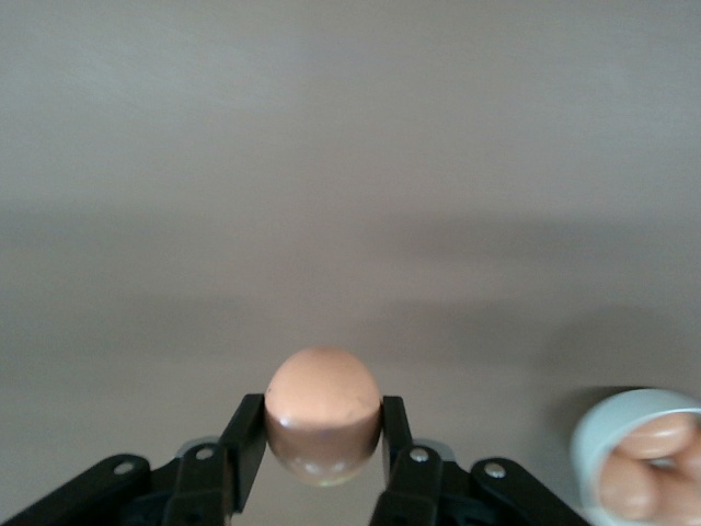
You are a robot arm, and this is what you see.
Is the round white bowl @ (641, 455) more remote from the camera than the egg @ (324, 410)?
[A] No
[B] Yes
[B]

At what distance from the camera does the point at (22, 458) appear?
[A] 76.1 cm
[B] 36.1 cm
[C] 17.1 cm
[B]

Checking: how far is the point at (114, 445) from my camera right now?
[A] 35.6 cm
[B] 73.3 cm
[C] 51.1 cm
[A]

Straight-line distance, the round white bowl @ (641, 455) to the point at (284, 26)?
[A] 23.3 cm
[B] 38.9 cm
[B]

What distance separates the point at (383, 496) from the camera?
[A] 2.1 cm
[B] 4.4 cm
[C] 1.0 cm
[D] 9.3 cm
[D]

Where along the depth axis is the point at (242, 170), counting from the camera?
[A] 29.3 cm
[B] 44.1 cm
[A]

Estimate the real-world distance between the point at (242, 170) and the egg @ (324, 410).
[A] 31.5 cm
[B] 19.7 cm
[B]

